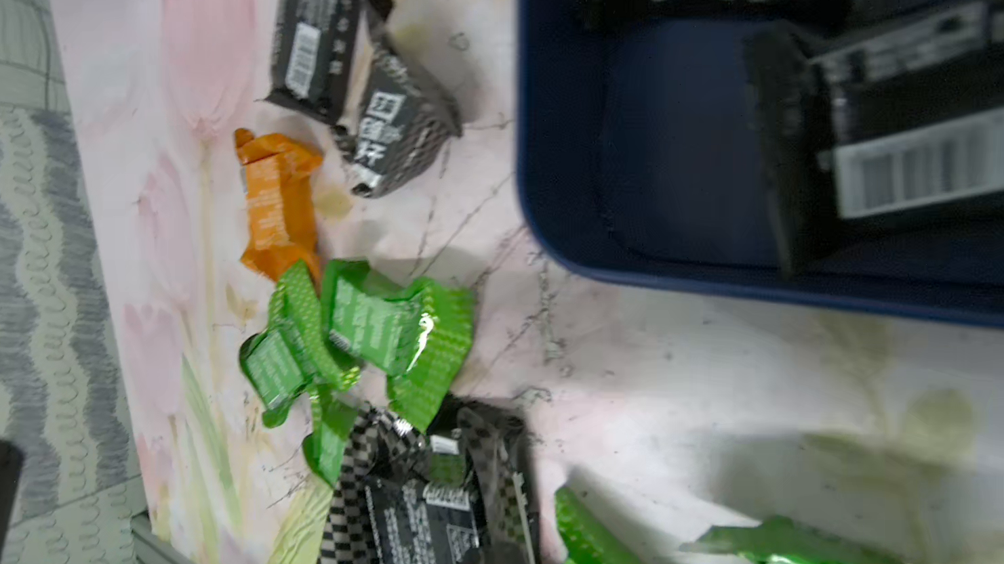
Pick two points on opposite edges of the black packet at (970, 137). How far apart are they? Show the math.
Actual size ≈ 3.9 cm
Endpoints: (941, 5), (988, 218)
Size in pixels = sqrt((988 - 941)^2 + (218 - 5)^2) = 218 px
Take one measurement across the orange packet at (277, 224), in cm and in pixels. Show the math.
Actual size ≈ 7.0 cm
Endpoints: (277, 279), (278, 134)
Size in pixels = sqrt((278 - 277)^2 + (279 - 134)^2) = 145 px
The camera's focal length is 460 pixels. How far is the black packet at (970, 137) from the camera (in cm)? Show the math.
Distance = focal length * actual size / size in pixels = 460 * 3.9 / 218 = 8.2 cm
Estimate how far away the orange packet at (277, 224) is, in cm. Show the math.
Distance = focal length * actual size / size in pixels = 460 * 7.0 / 145 = 22.2 cm
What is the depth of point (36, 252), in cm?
42.3
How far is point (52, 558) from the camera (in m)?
0.44
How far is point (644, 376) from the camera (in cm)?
15.1
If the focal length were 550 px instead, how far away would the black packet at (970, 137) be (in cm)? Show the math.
Distance = focal length * actual size / size in pixels = 550 * 3.9 / 218 = 9.8 cm
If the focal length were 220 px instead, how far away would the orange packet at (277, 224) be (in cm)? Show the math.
Distance = focal length * actual size / size in pixels = 220 * 7.0 / 145 = 10.6 cm
